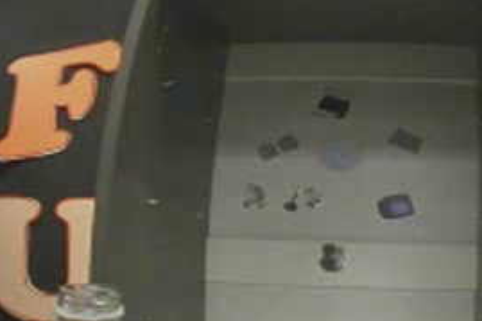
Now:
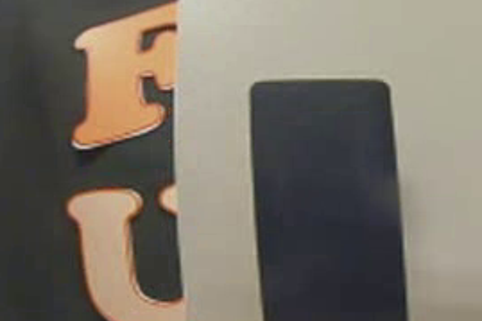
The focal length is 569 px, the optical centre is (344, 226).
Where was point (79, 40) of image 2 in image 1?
[13, 65]
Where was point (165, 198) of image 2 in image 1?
[60, 208]
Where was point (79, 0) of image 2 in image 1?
[19, 29]
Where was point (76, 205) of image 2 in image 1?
out of view
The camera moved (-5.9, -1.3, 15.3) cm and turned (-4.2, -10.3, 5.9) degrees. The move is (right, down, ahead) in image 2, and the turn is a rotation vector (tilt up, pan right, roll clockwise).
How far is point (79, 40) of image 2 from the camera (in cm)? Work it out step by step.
Match in image 1: (13, 65)
Lens distortion: too large to triangulate
Estimated depth ≈ 63.0 cm
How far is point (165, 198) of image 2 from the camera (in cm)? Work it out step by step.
Match in image 1: (60, 208)
Lens distortion: too large to triangulate
Estimated depth ≈ 60.1 cm
